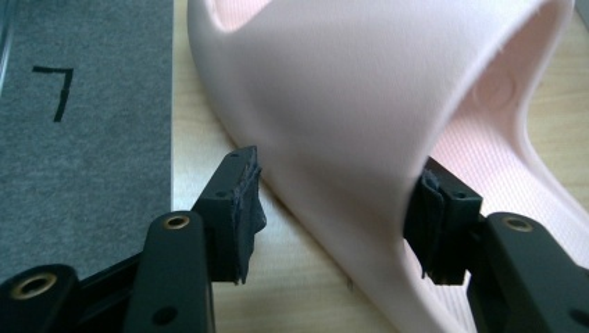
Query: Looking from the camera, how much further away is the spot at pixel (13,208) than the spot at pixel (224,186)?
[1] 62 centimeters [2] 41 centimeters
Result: 1
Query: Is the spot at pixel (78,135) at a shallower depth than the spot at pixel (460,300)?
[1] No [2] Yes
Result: 1
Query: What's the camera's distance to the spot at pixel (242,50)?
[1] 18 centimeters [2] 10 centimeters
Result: 2
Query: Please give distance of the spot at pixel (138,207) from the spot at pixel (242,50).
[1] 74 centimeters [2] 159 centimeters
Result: 1
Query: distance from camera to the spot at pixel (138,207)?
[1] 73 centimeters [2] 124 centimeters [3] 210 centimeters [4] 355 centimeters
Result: 1
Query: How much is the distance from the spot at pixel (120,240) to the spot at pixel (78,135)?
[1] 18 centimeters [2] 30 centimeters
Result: 2
